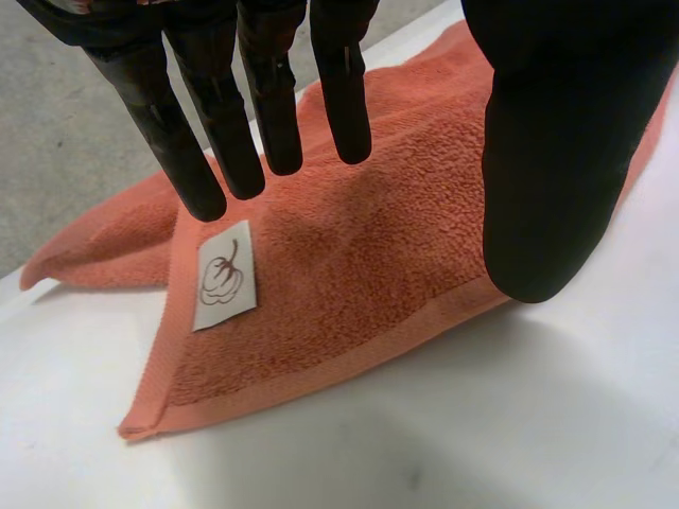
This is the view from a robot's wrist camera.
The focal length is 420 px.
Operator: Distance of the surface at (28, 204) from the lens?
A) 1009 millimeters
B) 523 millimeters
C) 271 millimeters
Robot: B
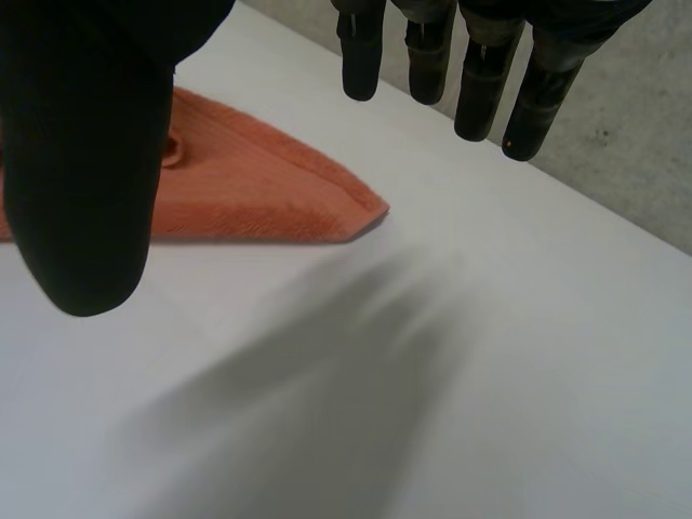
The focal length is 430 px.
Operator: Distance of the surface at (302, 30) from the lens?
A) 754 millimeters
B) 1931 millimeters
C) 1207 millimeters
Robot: A
